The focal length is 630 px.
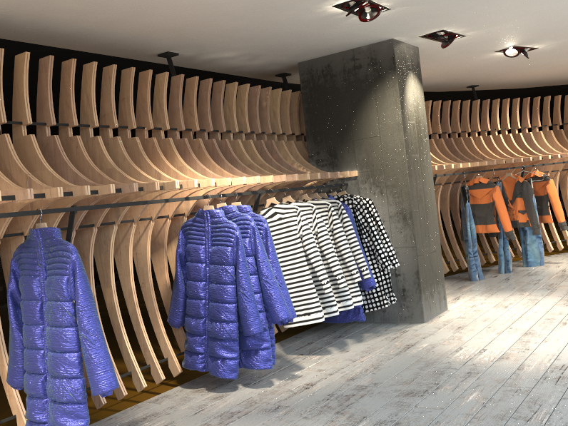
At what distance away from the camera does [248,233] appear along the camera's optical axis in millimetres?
4642

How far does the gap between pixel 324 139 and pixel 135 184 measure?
2.99 meters

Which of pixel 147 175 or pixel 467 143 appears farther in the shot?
pixel 467 143

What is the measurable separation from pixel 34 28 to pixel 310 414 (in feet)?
10.9

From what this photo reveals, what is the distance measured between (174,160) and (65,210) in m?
1.67

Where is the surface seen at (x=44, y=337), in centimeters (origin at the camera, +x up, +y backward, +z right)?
(-69, -355, -132)

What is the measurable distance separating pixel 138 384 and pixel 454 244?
18.6 ft

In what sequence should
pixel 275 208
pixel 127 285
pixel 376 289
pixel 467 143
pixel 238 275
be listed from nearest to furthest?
pixel 238 275
pixel 127 285
pixel 275 208
pixel 376 289
pixel 467 143

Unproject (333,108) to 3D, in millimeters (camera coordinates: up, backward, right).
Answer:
(1084, -6503, 513)

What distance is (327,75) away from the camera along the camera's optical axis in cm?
652

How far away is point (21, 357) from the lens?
3715 mm

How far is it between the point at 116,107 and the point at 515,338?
6.25 metres

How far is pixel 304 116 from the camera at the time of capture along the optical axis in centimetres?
672

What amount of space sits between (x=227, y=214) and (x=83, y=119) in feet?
4.27

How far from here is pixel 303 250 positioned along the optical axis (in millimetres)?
5195

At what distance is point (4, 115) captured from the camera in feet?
13.5

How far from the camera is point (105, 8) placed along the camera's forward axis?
171 inches

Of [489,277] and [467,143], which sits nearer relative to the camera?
[489,277]

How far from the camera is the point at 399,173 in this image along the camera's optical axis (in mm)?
6143

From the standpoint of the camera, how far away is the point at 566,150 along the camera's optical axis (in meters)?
9.66

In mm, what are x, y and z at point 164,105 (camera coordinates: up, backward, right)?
(897, -5306, -1000)

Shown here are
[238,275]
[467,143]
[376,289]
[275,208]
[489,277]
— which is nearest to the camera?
[238,275]
